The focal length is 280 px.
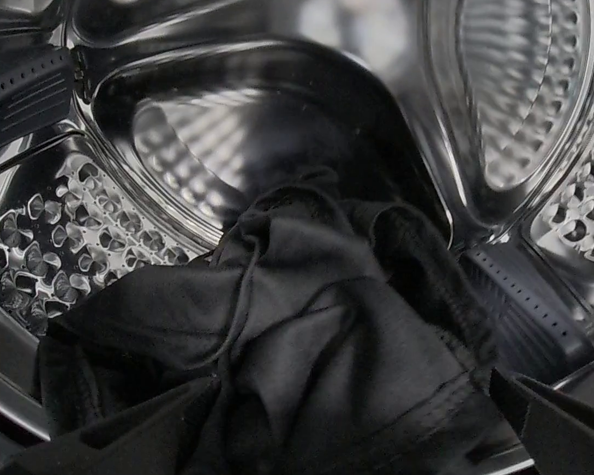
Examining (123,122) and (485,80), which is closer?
(485,80)

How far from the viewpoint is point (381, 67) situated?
173 mm

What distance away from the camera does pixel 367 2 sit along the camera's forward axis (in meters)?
0.148

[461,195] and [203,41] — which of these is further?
[461,195]

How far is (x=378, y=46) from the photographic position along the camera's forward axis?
164 millimetres

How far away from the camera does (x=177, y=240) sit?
0.270 meters

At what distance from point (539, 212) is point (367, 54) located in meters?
0.221

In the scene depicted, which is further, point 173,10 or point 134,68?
point 134,68

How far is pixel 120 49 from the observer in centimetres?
19.1

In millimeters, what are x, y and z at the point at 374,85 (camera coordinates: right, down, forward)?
(51, -106, 177)

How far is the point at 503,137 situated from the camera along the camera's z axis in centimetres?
20.7

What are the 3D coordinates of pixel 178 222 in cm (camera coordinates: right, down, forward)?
(-11.7, -1.4, 27.5)

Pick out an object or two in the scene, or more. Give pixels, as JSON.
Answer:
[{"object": "black garment", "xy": [307, 333]}, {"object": "drum", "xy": [524, 37]}]

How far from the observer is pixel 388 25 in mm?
154

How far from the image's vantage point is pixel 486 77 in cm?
16.9

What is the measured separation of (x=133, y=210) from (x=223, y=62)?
0.467ft

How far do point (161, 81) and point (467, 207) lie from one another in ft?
0.944

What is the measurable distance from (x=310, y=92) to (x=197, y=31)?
0.311 feet
